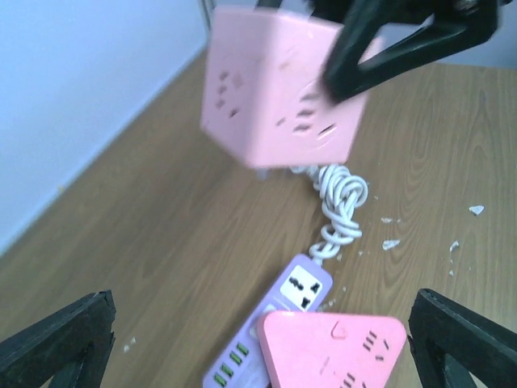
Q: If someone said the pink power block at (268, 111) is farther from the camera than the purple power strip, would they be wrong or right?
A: wrong
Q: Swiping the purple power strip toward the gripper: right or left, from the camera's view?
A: left
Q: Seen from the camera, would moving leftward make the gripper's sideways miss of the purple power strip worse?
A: yes
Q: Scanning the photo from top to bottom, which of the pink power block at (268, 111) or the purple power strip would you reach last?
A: the purple power strip
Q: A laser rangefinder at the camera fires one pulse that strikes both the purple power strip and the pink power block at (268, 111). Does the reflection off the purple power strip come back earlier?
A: no
